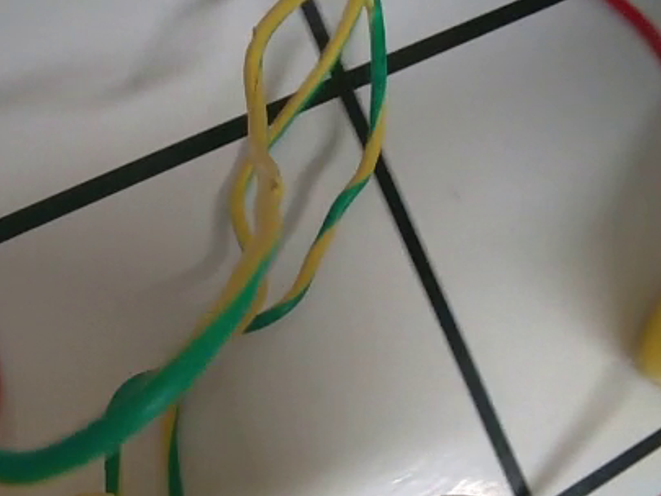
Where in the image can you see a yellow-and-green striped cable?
(240,312)

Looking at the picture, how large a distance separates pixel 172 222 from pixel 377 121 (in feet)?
0.151

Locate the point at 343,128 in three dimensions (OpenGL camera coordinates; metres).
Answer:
(0.002, 0.024, -0.130)

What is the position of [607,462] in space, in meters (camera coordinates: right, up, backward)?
(0.061, -0.048, -0.146)

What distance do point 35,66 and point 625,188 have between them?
126 mm

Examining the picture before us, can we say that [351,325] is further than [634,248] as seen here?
No

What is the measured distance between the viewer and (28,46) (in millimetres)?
112

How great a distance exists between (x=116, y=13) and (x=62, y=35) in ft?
0.035

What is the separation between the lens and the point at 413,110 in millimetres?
136

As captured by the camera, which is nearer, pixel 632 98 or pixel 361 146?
pixel 361 146

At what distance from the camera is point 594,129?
0.150 metres

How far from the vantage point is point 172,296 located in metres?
0.117

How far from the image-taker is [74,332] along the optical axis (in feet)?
0.364

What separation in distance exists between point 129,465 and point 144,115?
64 mm

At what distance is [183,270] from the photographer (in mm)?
118

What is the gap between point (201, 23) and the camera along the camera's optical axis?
4.81 inches

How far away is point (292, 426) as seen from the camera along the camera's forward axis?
0.403ft
